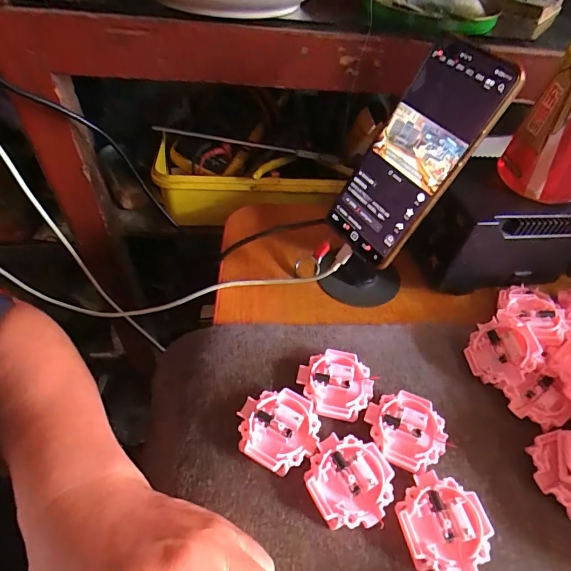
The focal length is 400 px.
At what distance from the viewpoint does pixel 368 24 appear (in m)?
0.35

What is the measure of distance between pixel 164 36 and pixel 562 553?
1.550 ft

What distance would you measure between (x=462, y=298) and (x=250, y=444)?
25.1 centimetres

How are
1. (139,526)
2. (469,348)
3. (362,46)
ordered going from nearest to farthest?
(139,526)
(469,348)
(362,46)

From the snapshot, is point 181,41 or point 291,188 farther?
point 291,188

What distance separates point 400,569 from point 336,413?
0.10m

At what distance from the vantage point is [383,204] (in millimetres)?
319

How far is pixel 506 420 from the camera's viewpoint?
0.29 meters

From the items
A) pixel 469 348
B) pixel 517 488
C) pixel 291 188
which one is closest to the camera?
pixel 517 488

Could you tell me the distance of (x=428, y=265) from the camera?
0.37m

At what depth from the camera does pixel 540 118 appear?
1.075 feet

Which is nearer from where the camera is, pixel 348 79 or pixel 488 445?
pixel 488 445

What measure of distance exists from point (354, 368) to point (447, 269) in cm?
13.7

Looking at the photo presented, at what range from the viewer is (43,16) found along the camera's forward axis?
0.34 meters

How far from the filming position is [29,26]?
33.9 centimetres

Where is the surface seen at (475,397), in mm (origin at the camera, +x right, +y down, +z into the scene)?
(149, 88, 307)

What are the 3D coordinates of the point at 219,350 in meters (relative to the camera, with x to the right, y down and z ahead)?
(-0.051, 0.052, 0.317)

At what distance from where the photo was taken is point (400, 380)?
0.32 m

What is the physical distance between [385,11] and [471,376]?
0.34 m

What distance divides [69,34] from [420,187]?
0.32 meters

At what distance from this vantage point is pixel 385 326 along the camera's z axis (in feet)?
1.14

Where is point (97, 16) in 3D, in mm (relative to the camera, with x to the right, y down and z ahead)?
(-153, -219, 337)

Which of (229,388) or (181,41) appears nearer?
(229,388)
